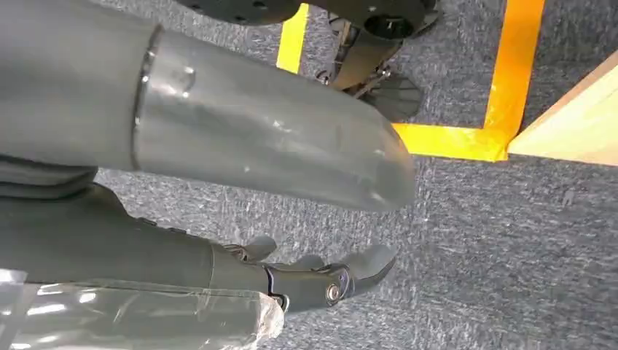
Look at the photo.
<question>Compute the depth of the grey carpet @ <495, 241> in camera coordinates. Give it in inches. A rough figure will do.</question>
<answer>Roughly 23 inches.</answer>
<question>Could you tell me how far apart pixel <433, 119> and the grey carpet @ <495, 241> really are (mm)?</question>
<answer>Roughly 265 millimetres.</answer>
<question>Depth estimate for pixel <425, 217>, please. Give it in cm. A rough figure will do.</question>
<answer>Roughly 64 centimetres.</answer>
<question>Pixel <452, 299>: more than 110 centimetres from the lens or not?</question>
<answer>No.</answer>
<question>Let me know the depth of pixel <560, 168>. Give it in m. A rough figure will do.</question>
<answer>Roughly 0.56 metres.</answer>
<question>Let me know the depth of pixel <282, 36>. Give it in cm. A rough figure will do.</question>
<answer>Roughly 78 centimetres.</answer>
